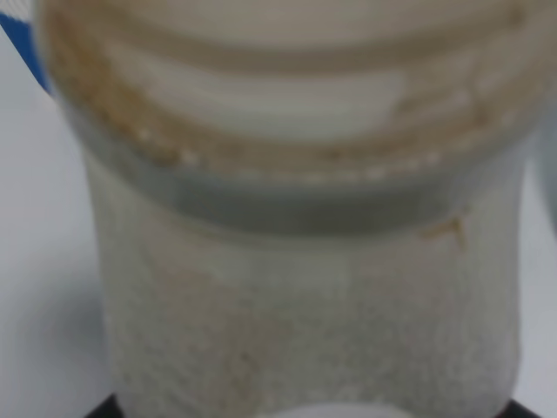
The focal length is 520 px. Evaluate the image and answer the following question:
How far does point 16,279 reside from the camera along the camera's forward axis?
0.22 metres

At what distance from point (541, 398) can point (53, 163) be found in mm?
242

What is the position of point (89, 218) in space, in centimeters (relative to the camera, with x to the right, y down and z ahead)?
(-8.6, 0.3, 24.1)

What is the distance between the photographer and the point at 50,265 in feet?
0.75

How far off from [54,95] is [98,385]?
0.15 meters

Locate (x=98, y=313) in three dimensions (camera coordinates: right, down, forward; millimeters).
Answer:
(-73, 42, 218)

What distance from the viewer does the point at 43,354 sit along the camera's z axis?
0.679ft

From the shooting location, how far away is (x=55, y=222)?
238 mm

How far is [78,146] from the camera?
0.26 m

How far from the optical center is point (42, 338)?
0.691 ft

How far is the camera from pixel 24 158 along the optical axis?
0.26 meters

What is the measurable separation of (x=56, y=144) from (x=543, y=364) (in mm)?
246

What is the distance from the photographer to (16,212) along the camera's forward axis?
240mm

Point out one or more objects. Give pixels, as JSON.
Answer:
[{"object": "bottle", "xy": [296, 226]}]
